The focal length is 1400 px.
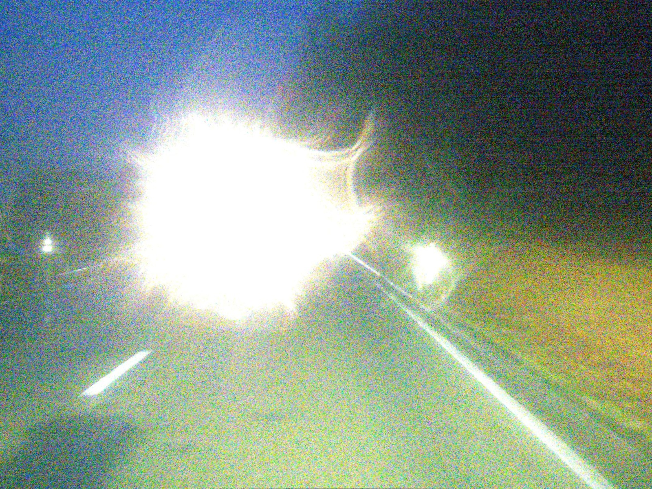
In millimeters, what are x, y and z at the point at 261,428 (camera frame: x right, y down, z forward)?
(-475, 1343, 10243)

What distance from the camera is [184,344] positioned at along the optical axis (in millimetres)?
16898

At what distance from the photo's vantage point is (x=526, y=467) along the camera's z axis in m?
8.74

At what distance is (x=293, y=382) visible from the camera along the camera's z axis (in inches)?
535

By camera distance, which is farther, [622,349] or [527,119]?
[527,119]

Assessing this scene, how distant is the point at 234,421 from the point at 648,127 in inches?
729

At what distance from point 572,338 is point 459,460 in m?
7.70

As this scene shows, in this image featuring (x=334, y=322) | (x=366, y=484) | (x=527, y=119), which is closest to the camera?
(x=366, y=484)

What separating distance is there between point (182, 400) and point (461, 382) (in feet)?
10.2

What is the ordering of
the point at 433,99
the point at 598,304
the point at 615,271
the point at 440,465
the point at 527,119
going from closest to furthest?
the point at 440,465, the point at 598,304, the point at 615,271, the point at 527,119, the point at 433,99

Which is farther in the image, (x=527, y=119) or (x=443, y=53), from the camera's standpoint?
(x=443, y=53)

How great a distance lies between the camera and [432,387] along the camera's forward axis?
42.2ft

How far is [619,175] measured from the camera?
2931cm

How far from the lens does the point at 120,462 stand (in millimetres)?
8960

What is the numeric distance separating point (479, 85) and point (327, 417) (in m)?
37.2

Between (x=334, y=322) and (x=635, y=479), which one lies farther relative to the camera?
(x=334, y=322)

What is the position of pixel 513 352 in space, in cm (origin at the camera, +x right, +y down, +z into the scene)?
(207, 119, 1542)

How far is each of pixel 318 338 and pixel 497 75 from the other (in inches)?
1146

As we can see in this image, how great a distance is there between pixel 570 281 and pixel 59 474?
14.3 metres

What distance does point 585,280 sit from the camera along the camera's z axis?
20.3 m

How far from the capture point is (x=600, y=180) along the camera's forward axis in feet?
102

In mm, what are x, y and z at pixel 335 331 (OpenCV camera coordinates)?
(133, 1187, 19042)

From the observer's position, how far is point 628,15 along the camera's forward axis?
2788 centimetres
